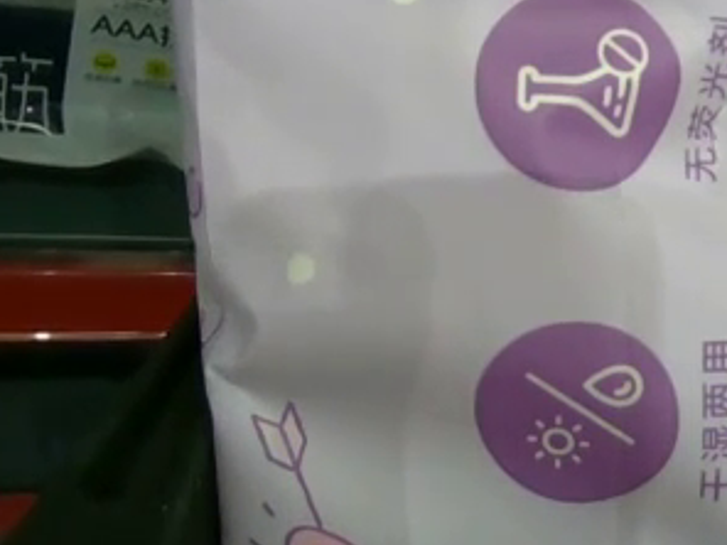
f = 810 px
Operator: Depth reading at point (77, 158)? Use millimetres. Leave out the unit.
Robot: 333
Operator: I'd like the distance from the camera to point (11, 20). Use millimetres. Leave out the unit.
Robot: 344
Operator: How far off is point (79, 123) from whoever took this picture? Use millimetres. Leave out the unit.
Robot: 332
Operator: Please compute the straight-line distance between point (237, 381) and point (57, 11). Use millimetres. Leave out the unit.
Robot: 305
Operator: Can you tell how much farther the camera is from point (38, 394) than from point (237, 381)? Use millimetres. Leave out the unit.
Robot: 643
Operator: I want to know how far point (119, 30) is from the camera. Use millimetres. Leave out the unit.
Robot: 348
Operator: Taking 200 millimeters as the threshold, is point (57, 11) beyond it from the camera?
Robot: yes
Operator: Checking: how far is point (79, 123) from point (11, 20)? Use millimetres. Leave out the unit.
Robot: 55
